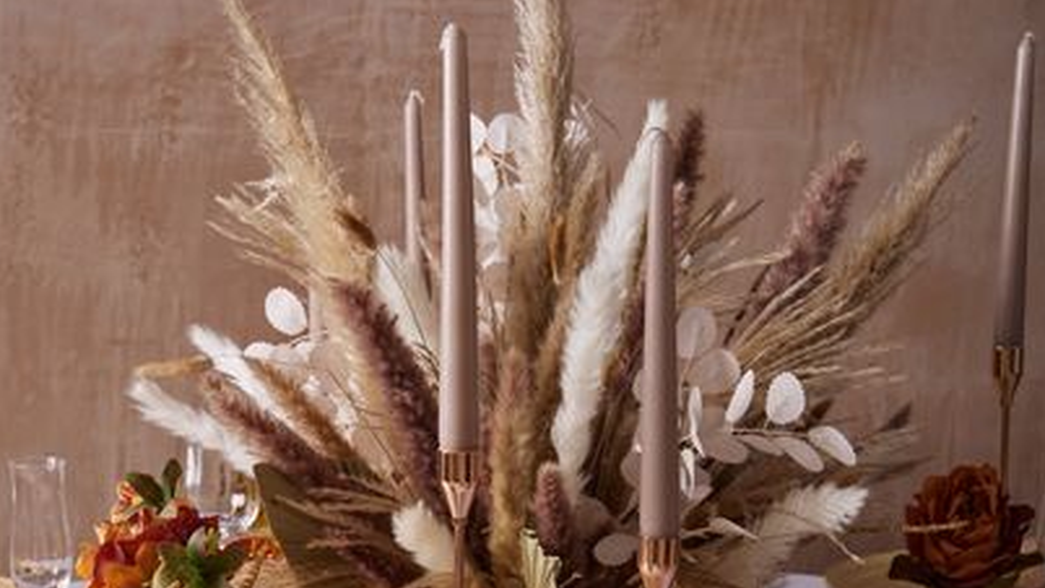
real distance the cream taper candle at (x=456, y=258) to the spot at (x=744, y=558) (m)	0.3
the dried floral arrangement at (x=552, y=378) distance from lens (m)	2.2
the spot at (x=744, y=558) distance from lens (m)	2.2
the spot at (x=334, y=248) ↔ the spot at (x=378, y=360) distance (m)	0.1
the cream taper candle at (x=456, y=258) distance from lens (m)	2.0
